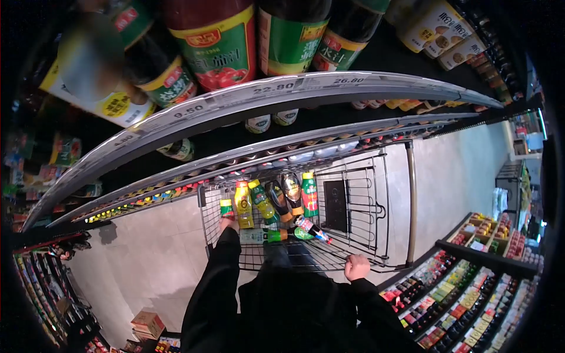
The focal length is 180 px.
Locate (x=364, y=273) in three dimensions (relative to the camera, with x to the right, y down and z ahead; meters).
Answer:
(0.297, 0.325, 0.528)

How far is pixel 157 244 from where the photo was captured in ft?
4.158

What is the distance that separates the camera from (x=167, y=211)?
1.190m

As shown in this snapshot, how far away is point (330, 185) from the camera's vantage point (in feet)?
2.547

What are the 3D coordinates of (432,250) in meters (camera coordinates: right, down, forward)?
(2.198, 0.992, 1.752)

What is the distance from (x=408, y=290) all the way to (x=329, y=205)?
1394 millimetres

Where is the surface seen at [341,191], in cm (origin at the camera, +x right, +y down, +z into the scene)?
(25.4, 4.2, 71.3)

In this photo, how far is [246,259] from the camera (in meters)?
1.370

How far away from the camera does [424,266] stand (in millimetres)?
1287

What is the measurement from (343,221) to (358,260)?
207mm

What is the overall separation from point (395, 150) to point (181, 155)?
155.5 centimetres

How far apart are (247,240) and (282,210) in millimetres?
223

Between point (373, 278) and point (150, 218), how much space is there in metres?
2.012

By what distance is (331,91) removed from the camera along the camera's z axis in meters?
0.206

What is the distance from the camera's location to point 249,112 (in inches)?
8.01

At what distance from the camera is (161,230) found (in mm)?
1235

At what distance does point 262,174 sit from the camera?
0.868 metres
